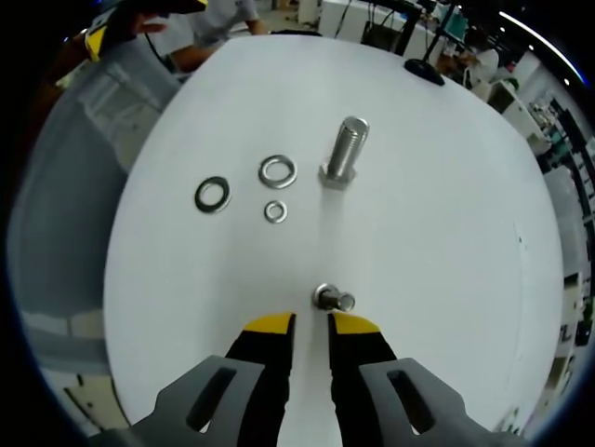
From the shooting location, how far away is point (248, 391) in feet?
0.14

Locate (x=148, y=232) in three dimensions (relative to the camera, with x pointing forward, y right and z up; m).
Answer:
(0.145, -0.150, -0.005)

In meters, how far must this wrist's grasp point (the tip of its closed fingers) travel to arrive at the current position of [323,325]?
0.02

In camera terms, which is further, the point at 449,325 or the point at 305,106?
the point at 305,106

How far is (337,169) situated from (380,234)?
2.59 inches

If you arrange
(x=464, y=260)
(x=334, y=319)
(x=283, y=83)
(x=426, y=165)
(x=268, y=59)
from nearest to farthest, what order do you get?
(x=334, y=319) → (x=464, y=260) → (x=426, y=165) → (x=283, y=83) → (x=268, y=59)

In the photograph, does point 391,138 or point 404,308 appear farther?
point 391,138

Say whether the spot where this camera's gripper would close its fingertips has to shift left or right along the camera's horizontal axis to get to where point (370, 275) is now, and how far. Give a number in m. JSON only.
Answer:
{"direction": "right", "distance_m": 0.048}

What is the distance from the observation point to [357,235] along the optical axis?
0.16m

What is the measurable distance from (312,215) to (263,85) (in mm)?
201

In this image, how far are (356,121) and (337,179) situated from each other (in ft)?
0.19

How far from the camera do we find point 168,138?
7.05 inches

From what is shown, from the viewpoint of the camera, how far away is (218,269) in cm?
14.1

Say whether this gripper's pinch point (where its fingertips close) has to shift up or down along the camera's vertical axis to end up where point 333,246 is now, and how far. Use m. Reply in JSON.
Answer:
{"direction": "up", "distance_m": 0.046}

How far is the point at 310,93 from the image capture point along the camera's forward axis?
0.693ft

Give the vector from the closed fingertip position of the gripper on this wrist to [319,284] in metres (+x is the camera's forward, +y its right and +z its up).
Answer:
(0.018, 0.007, 0.018)

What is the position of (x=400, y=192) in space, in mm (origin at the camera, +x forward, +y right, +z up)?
(174, 93, 34)

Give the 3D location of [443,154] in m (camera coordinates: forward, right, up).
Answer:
(0.202, 0.185, 0.097)

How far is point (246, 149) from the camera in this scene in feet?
0.58

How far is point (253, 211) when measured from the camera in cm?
15.8

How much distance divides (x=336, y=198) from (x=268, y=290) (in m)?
0.09

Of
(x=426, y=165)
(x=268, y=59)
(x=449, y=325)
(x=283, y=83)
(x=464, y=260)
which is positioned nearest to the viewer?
(x=449, y=325)

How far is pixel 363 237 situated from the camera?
0.16m

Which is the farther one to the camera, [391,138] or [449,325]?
[391,138]

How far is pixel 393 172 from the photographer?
181 millimetres

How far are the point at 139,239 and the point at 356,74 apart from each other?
368 millimetres

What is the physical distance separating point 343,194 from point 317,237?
0.05 meters
